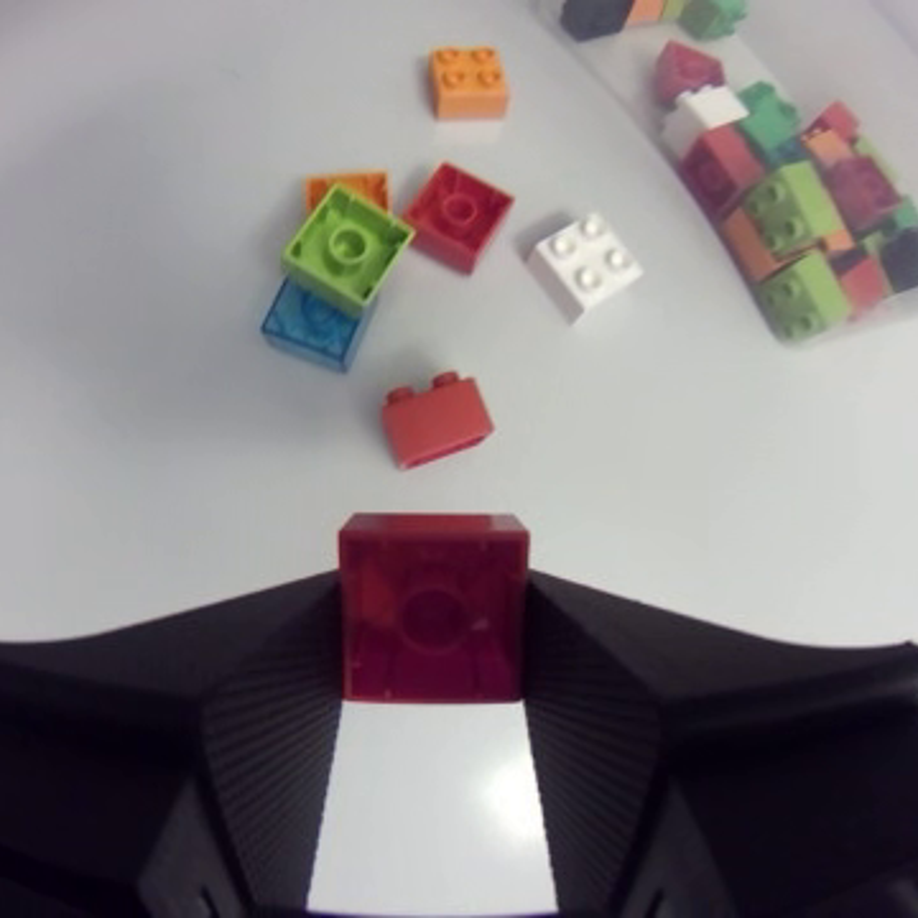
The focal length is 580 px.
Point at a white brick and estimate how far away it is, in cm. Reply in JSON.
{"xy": [585, 263], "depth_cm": 20.9}
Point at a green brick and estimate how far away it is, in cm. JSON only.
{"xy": [350, 246], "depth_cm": 18.8}
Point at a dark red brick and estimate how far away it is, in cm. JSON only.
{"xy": [434, 605], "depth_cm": 9.3}
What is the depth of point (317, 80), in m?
0.237
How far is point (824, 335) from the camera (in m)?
0.206
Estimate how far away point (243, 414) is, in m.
0.208
